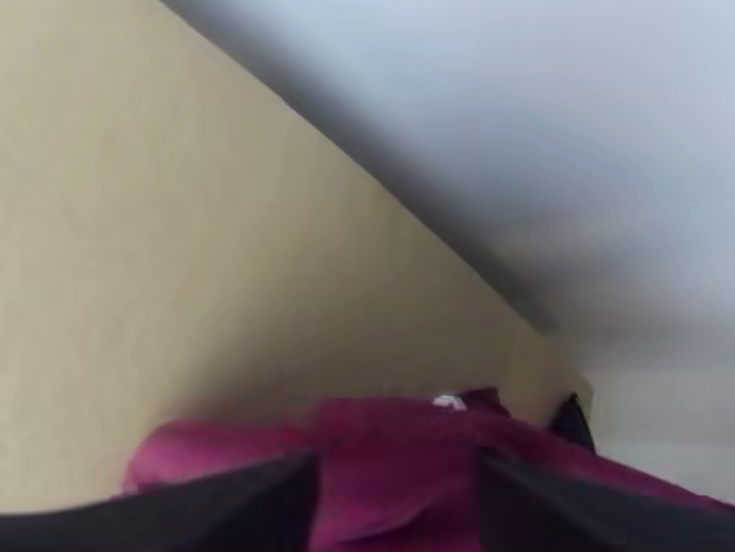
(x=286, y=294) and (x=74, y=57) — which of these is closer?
(x=74, y=57)

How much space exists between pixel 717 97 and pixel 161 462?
0.518 meters

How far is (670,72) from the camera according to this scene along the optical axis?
0.381 m

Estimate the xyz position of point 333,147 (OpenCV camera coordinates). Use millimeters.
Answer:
(-27, -104, 417)

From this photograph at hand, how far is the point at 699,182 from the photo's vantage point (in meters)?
0.491

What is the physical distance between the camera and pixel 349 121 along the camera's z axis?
0.553 m

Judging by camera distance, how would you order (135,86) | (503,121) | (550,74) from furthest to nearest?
(503,121)
(550,74)
(135,86)

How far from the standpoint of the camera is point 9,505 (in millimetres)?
202

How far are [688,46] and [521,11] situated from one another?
144 mm

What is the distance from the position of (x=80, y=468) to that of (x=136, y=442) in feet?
0.125

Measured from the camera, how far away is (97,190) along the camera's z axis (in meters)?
0.264

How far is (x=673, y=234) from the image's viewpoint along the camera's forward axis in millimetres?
587

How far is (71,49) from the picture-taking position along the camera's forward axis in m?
0.251

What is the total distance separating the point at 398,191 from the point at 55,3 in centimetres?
47.5

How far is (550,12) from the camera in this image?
0.369 m

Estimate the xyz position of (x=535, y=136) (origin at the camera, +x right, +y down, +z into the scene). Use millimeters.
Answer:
(169, -145, 508)

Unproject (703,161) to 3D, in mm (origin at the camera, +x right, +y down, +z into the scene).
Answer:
(345, -129, 459)

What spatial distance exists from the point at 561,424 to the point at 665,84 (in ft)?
1.630

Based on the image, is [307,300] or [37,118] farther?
[307,300]

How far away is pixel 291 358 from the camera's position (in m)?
0.361

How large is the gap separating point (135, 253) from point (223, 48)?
0.943 feet

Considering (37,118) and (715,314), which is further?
(715,314)

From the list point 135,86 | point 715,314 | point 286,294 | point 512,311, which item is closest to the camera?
point 135,86
